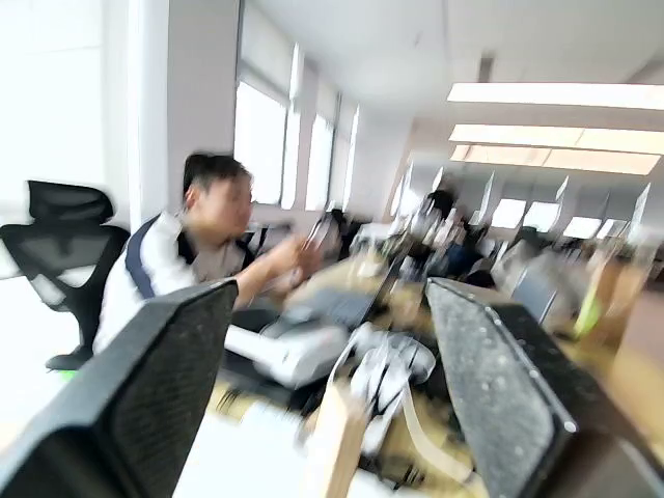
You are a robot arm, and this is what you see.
Q1. Compare the depth of the point at 230,226 and the point at 469,346. Which is farther?
A1. the point at 230,226

Q2. Less than 10cm between the lens and the point at 187,376? Return a boolean.
A2. true

Q3. Where along the depth axis is the point at 413,351, counting from the camera? (Unit: cm)
A3. around 63.1cm

